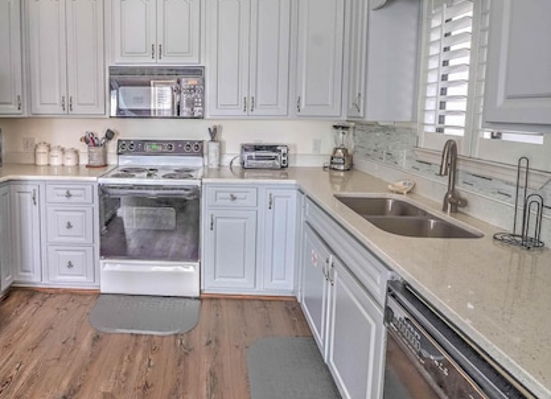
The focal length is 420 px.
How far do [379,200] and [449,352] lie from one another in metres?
1.48

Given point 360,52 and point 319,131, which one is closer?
point 360,52

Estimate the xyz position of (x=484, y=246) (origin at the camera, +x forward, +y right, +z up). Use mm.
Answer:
(1583, 743, -166)

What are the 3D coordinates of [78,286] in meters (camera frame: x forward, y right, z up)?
(3.15, -1.50, -0.66)

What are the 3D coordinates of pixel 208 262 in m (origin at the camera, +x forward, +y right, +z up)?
(3.14, -0.51, -0.46)

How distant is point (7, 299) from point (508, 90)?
3.33 meters

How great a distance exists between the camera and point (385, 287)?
57.8 inches

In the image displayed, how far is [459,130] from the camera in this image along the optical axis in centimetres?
219

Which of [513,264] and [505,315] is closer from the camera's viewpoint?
[505,315]

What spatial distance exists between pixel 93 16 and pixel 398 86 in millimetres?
2313

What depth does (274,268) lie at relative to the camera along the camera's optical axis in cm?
317

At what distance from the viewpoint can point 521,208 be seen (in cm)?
173

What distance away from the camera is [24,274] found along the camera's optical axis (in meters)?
3.11

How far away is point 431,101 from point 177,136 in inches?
80.8

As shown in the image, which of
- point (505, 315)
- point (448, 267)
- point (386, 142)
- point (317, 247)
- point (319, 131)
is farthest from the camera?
point (319, 131)

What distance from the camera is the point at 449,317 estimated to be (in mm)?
1068

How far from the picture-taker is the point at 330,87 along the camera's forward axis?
311 cm

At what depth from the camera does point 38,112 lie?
126 inches

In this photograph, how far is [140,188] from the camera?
2963 millimetres

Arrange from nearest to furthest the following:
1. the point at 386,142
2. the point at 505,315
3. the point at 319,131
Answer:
the point at 505,315 < the point at 386,142 < the point at 319,131

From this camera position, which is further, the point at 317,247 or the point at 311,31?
the point at 311,31

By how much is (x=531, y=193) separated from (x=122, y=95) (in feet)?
8.98

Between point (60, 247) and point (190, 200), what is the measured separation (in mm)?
1067
